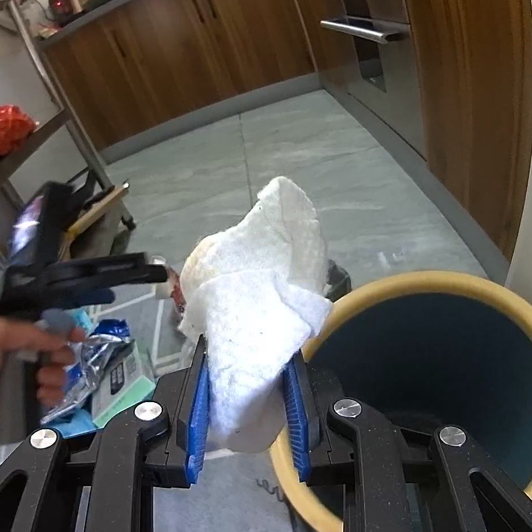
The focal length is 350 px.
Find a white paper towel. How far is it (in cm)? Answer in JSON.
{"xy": [253, 281], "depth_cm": 11.7}
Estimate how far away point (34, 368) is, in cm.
22.2
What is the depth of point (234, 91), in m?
1.550
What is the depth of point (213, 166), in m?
1.264
